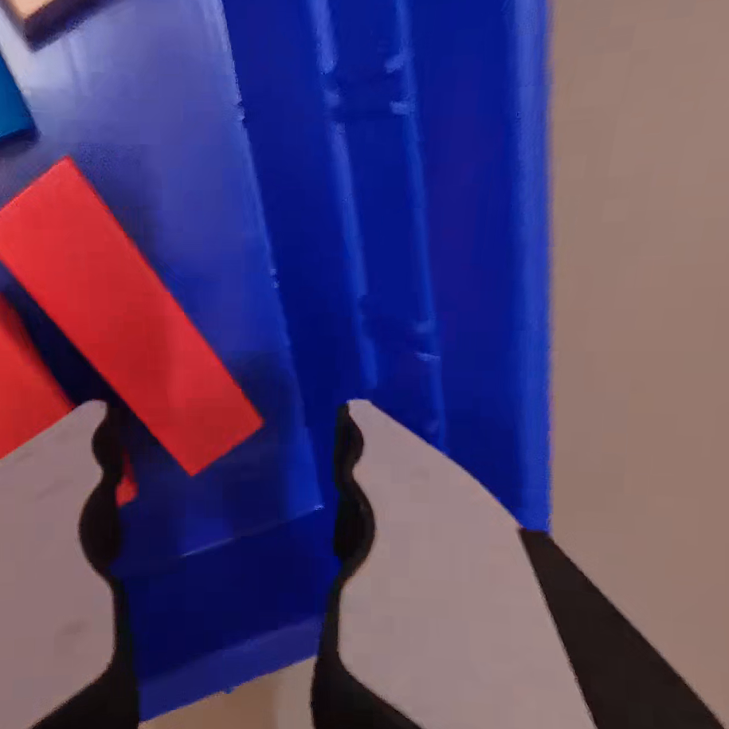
### How far does the camera sit from pixel 713,21?
9.6in.

### Where along the depth axis is the bin located at 401,110, counting from the camera?
4.8in.

### Estimate the distance from the camera to pixel 625,257.
10.2in.

### Pixel 110,28 or pixel 695,457: which one is farther away from the camera?
Pixel 695,457.

### how far the bin located at 401,110 from pixel 135,112
3.2in.

### Between pixel 585,688 and pixel 135,112, what's closest to the camera?
Pixel 585,688.

### Give me the depth of pixel 51,660.
2.4in.

